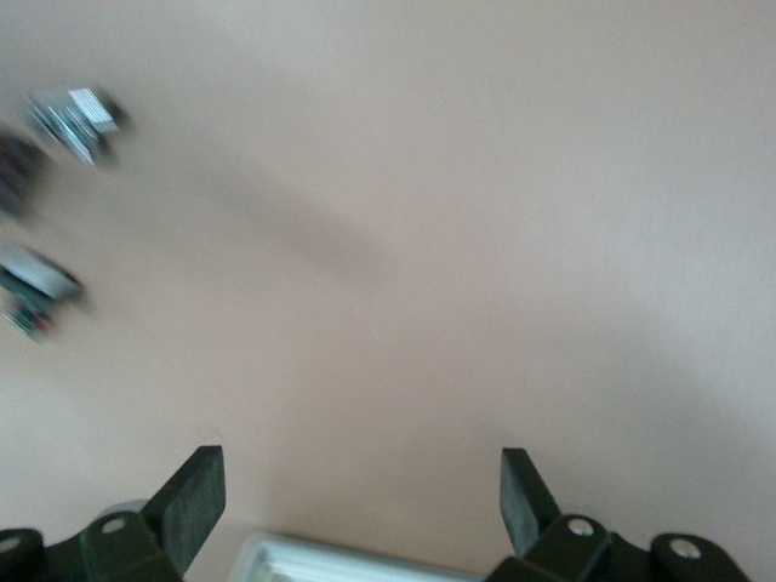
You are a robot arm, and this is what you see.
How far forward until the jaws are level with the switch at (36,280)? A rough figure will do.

Approx. 19 cm

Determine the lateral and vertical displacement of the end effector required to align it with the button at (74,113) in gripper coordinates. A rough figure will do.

21 cm to the left, 17 cm up

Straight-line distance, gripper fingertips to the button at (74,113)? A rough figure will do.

Approx. 33 cm

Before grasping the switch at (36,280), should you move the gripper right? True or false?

False

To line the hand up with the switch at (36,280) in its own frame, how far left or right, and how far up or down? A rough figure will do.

26 cm to the left, 6 cm up

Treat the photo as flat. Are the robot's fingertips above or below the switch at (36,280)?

Below

